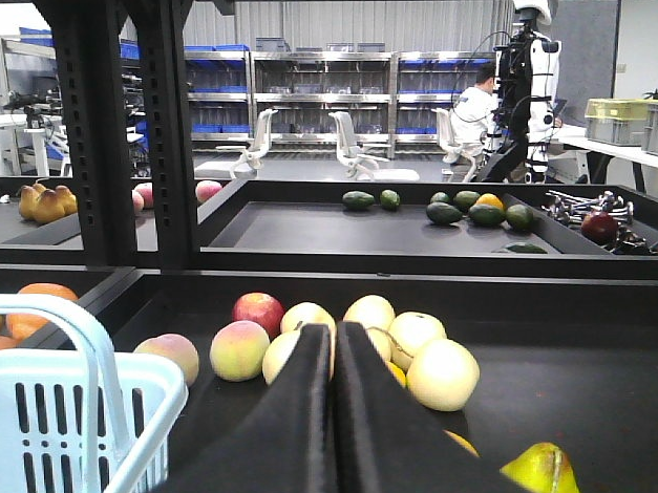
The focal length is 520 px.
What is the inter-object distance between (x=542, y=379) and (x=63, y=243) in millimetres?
1067

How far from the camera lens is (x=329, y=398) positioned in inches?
3.84

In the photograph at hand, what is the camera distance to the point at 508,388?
2.182ft

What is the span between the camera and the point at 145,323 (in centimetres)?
79.6

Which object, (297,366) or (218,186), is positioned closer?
(297,366)

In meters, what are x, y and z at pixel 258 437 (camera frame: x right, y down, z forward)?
(-0.010, 0.026, 0.073)

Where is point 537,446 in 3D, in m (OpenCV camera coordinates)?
(0.174, 0.167, 0.443)

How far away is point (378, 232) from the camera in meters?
1.313

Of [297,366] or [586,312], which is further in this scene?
[586,312]

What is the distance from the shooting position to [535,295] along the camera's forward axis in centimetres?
83.3

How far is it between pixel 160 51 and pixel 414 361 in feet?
1.917

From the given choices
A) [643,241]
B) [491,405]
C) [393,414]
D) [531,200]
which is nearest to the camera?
[393,414]

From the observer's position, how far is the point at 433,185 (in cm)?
159.5

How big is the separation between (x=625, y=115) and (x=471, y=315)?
221.2cm

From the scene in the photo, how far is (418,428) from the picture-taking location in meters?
0.076

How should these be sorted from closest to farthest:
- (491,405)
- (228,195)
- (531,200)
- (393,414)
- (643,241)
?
(393,414), (491,405), (643,241), (228,195), (531,200)

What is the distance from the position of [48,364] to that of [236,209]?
104.7 centimetres

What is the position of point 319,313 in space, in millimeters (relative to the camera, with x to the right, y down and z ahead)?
(-13, 92, 716)

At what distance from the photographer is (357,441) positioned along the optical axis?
7.5 centimetres

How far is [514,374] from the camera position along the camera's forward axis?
27.48 inches

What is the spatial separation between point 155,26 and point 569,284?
0.748 meters

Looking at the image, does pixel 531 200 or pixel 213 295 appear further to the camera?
pixel 531 200

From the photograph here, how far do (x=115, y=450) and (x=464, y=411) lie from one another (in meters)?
0.419
